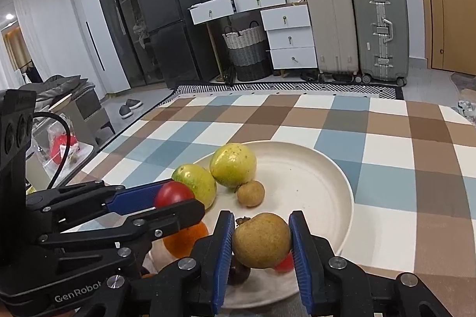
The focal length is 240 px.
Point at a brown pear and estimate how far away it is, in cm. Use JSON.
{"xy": [261, 240], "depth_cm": 10.2}
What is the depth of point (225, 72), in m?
2.048
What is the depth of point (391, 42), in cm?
117.6
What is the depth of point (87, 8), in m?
1.977
